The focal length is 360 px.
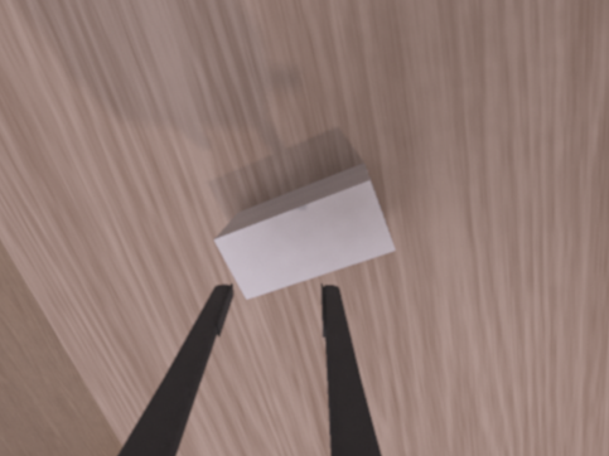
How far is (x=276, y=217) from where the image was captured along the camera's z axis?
175 millimetres

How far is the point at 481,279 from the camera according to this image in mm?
223

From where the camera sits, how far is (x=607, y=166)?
0.192 m

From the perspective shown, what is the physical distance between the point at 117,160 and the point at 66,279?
0.102m

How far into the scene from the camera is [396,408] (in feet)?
0.878

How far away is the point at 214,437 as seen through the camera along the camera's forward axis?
0.980 feet

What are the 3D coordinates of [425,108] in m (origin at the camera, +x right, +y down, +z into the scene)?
(0.065, -0.064, 0.191)

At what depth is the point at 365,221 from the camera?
0.561ft

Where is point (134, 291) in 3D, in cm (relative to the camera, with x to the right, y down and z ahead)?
(-12.1, 4.5, 25.3)

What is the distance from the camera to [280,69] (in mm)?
192

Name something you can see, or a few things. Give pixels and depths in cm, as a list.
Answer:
- block (305, 233): 17.6 cm

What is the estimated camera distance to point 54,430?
5.697ft
